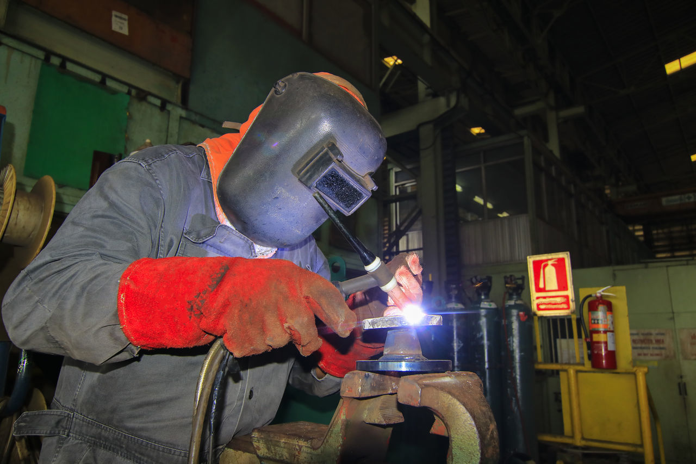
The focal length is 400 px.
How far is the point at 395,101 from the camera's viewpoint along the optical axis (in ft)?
39.9

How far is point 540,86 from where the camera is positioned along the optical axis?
10.6 m

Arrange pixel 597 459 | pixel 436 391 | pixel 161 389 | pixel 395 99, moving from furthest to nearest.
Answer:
pixel 395 99, pixel 597 459, pixel 161 389, pixel 436 391

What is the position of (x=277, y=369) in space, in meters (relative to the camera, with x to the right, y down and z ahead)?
(-0.23, 0.45, 1.33)

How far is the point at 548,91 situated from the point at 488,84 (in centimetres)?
167

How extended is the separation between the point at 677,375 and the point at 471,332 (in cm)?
423

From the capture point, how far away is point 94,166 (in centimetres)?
262

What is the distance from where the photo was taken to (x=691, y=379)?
20.3 feet

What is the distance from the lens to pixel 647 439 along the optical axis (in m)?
3.76

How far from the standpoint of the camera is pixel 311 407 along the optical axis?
3.29m

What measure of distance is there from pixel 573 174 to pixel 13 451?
13846 mm

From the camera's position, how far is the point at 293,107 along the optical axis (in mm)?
1128

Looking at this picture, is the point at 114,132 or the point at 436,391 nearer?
the point at 436,391

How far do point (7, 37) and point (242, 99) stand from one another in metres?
1.70

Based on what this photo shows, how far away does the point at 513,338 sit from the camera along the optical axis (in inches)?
174

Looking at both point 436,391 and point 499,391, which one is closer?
point 436,391

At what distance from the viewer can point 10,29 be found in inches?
94.0

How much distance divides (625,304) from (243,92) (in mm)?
4363

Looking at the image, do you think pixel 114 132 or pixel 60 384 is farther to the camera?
pixel 114 132

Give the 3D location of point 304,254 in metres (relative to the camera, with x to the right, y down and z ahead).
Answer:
(-0.17, 0.09, 1.58)

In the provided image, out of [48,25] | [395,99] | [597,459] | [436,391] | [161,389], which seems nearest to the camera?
[436,391]

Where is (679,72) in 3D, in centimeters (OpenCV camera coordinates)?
(929, -448, 1131)

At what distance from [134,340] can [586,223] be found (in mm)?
15068
